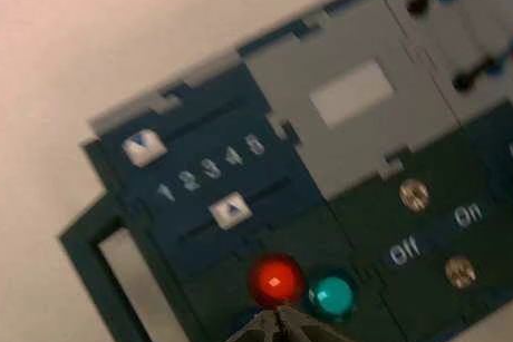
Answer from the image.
What's the minimum gripper opening that fits around the teal button at 332,294 (mm)?
about 26 mm
Along the viewing direction, how far away is the red button at 276,279 (mm)?
about 273 mm
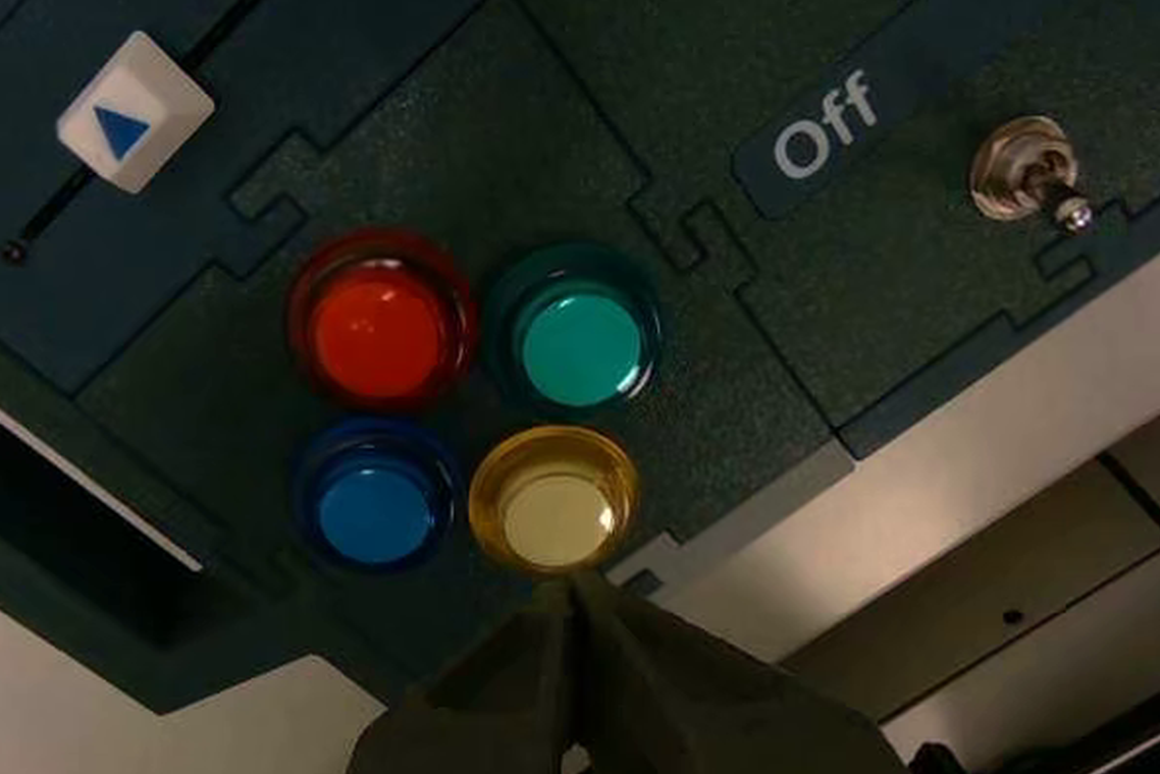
What's the minimum gripper opening that fits around the white slider knob (mm)?
about 19 mm
Along the viewing direction, how far away is the toggle switch (mm)?
about 138 mm
